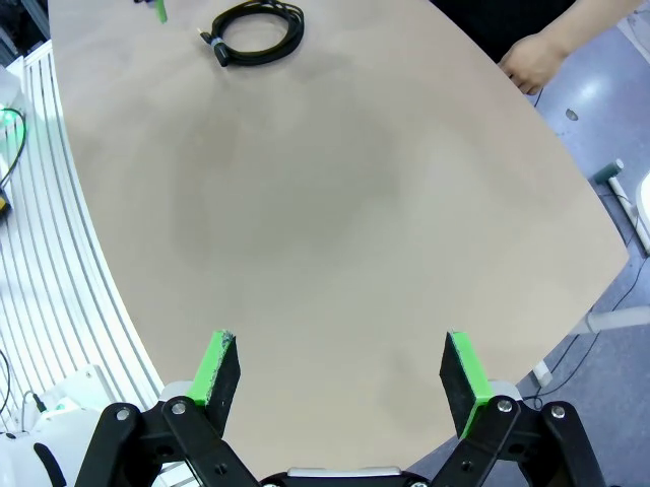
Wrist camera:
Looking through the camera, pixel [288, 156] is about 41cm away.
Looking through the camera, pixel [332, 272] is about 38cm away.
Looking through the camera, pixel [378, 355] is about 36cm away.
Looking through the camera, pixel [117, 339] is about 49cm away.
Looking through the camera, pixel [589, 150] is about 149cm away.
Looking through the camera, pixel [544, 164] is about 43cm away.
